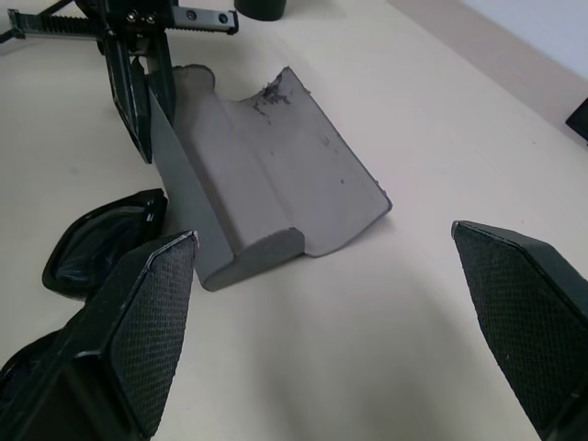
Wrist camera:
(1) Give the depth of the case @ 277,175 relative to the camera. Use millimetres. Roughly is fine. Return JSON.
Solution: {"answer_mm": 244}
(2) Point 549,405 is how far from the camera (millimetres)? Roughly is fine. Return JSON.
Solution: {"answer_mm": 63}
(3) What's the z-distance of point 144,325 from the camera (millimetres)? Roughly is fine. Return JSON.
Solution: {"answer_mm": 67}
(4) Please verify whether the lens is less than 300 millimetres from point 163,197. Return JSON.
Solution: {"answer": true}
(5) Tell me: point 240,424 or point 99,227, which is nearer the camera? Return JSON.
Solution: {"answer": "point 240,424"}
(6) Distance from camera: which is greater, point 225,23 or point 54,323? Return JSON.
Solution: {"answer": "point 225,23"}
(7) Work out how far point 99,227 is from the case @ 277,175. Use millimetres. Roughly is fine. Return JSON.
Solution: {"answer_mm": 111}
